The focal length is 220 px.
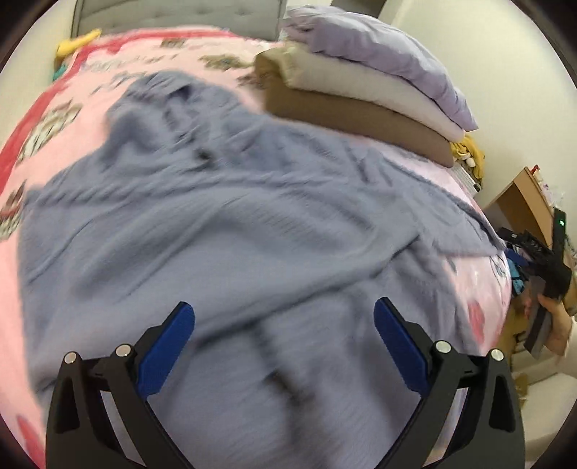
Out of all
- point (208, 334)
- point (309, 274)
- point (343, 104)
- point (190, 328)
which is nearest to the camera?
point (190, 328)

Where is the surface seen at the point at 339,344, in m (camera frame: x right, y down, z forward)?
(0.042, 0.080, 0.155)

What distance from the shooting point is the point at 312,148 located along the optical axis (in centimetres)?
29.7

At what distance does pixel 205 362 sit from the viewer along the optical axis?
0.418ft

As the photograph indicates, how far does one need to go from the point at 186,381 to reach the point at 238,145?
0.258m

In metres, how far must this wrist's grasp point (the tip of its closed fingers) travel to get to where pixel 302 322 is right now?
0.037

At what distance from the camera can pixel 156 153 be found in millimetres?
218

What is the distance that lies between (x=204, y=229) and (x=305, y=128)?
24.2 centimetres

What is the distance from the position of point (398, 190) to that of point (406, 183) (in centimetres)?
5.3

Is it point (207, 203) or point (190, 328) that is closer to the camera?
point (190, 328)

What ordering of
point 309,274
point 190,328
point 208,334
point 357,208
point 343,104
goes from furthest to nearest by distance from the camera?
point 343,104 > point 357,208 > point 309,274 > point 208,334 > point 190,328

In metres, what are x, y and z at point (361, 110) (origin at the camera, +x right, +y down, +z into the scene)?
(0.152, -0.261, 0.368)

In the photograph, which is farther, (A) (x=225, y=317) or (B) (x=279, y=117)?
(B) (x=279, y=117)

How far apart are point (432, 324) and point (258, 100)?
0.487m

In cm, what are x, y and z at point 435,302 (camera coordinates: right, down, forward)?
(15.9, 6.5, 18.9)

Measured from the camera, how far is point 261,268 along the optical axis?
0.562 feet

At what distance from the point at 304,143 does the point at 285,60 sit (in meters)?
0.233

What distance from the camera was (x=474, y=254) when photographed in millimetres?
316

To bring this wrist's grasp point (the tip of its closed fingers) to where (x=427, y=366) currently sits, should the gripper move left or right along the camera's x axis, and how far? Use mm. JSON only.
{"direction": "right", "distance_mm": 51}

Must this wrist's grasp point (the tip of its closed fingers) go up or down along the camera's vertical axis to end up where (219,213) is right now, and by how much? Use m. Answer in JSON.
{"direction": "up", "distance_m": 0.060}

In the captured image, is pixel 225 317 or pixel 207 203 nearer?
pixel 225 317

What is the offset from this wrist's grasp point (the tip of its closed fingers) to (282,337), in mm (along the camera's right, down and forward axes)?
(-2, 33, 14)

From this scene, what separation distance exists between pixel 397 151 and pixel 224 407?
0.545m

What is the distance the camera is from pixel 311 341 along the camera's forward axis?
5.81 inches

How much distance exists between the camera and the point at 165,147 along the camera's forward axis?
0.744ft

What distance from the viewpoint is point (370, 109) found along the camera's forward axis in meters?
0.367

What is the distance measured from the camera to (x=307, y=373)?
13.5cm
